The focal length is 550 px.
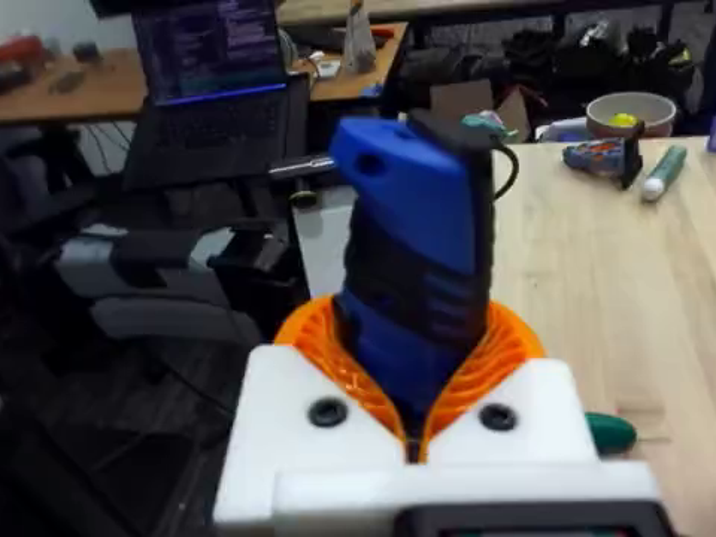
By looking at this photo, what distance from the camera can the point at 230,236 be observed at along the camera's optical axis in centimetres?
51.7

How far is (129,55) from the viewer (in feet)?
6.93

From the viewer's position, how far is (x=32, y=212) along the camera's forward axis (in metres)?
1.61

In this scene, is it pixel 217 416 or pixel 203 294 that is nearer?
pixel 203 294

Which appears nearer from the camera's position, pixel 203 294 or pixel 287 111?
pixel 203 294

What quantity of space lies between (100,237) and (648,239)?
65.7 cm

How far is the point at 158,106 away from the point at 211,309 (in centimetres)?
83.9

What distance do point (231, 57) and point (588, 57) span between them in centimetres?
194.9

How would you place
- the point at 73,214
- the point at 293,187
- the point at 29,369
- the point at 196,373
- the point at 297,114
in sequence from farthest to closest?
the point at 29,369
the point at 196,373
the point at 73,214
the point at 297,114
the point at 293,187

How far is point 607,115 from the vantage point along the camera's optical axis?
3.288 ft

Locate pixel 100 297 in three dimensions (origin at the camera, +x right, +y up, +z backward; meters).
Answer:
(-0.260, -0.029, -0.578)

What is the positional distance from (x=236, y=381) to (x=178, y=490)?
36.5 cm

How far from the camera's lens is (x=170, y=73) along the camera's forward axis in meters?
1.21

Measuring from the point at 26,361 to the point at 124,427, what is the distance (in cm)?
59.8

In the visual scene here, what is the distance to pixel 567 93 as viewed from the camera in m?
2.58

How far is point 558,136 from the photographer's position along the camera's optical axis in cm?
114.7

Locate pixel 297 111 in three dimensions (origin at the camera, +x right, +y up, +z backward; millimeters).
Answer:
(-124, 328, -1144)

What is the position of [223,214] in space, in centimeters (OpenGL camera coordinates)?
(-60.7, 24.8, -252.7)

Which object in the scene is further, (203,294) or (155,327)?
(155,327)

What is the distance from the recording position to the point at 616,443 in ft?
1.60

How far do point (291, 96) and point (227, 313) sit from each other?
75.2 cm

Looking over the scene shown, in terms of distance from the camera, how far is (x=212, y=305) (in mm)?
543

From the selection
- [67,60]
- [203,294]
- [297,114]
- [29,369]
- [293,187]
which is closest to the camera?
[293,187]
